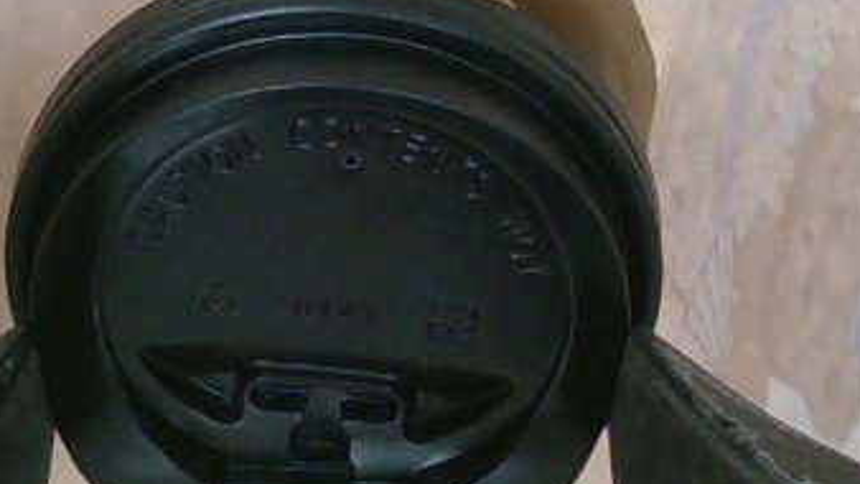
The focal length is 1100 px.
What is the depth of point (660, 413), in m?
0.123
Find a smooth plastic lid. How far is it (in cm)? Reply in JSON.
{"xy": [332, 225], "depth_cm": 13.1}
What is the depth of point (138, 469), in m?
0.144
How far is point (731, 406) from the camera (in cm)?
11.4
